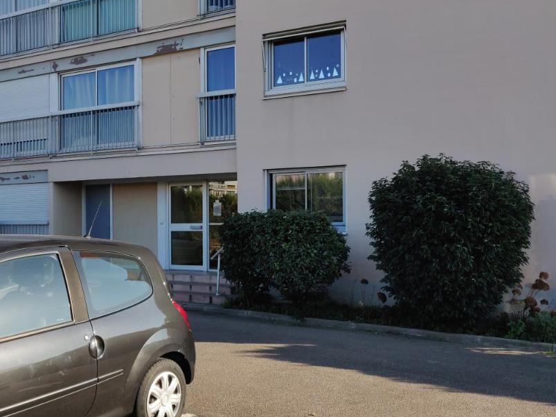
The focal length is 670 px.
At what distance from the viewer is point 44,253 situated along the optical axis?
14.3ft

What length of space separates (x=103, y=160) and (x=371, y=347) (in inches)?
364

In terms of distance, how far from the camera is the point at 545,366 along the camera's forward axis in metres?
7.93

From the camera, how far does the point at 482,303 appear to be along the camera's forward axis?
9670 mm

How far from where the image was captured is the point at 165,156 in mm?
14915

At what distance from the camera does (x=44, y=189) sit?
16826 mm

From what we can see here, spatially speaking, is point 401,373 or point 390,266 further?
point 390,266

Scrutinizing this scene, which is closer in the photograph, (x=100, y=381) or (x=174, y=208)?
(x=100, y=381)

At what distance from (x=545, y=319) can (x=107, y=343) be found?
23.3 ft

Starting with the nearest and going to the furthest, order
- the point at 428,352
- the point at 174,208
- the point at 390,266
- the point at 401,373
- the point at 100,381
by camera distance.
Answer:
the point at 100,381
the point at 401,373
the point at 428,352
the point at 390,266
the point at 174,208

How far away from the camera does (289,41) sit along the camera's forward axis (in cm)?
1343

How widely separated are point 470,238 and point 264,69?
5814 mm

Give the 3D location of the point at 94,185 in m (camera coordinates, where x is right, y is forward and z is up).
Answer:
(-4.80, 17.22, 0.59)

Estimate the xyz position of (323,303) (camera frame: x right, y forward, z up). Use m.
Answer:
(0.81, 11.76, -1.69)

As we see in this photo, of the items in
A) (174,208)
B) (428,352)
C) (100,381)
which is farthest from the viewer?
(174,208)

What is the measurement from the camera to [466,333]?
9804 mm

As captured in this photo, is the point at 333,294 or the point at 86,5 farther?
the point at 86,5

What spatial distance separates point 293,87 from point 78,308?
31.2 feet

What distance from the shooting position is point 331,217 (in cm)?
1274

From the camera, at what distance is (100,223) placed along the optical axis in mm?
17032

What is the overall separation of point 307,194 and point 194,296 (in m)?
3.08

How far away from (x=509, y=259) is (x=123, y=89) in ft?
32.7

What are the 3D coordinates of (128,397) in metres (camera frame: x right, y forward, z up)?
(-1.05, 4.62, -1.33)
